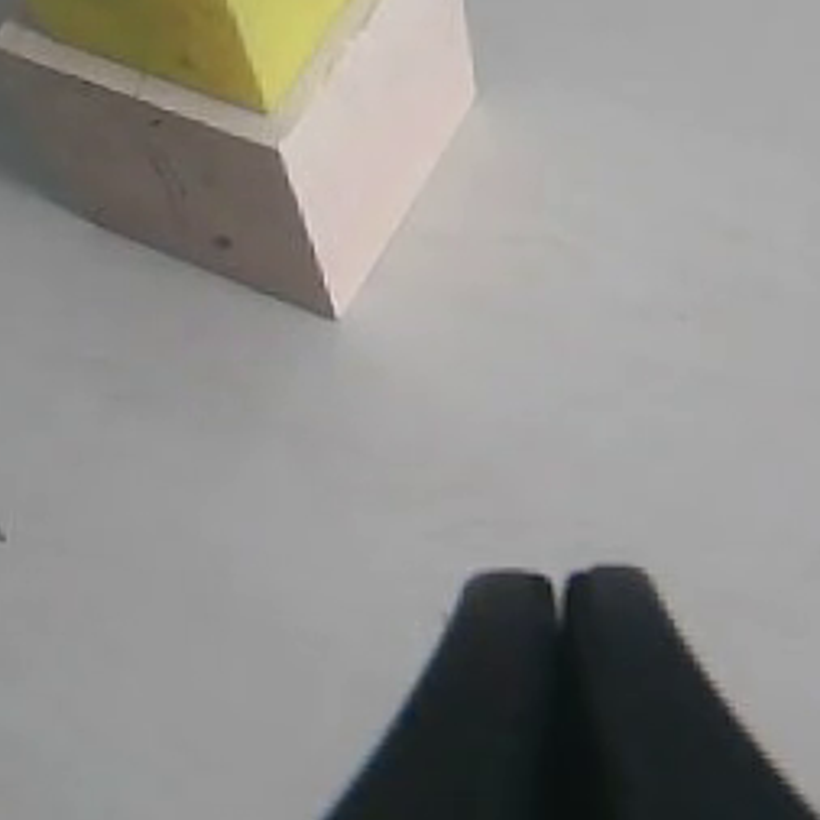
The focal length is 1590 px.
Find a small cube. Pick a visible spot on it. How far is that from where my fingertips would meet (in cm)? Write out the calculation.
Where the fingertips would meet: pixel (559, 693), depth ≈ 12.0 cm
Small cube: pixel (290, 202), depth ≈ 36.8 cm
Forward = object depth - fingertip depth = 36.8 - 12.0 = 24.8 cm
Right of the fingertips ≈ -5.9 cm
Down from the fingertips ≈ -4.3 cm
Total distance = sqrt(forward^2 + right^2 + down^2) = sqrt(24.8^2 + (-5.9)^2 + (-4.3)^2) = 25.9 cm
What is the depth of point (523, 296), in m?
0.416
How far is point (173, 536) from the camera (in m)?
0.387
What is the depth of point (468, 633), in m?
0.104
